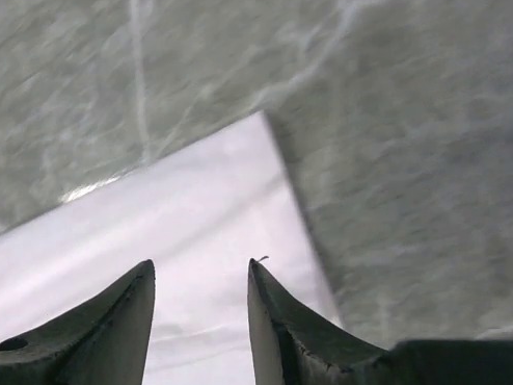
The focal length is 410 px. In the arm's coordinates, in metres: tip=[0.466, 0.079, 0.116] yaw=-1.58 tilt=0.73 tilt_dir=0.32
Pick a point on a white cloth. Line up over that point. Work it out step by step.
White cloth: pixel (213, 207)
Spot straight below the gripper: (254, 220)
Error right in the image ≈ -0.025 m
Error up in the image ≈ 0.007 m
Image right, in the arm's axes = (cos(yaw), sin(yaw)) = (cos(-1.58), sin(-1.58)) = (-0.009, -1.000)
Image up, in the arm's axes = (-sin(yaw), cos(yaw)) = (1.000, -0.009)
Move = error right · image right + error up · image up = -0.025 · (-0.009, -1.000) + 0.007 · (1.000, -0.009) = (0.007, 0.025) m
Target = tip + move = (0.466, 0.079) + (0.007, 0.025) = (0.473, 0.104) m
Length of the move = √(0.007² + 0.025²) = 0.026 m
Lined up already (within 0.02 m)? 0.026 ≥ 0.02, so no
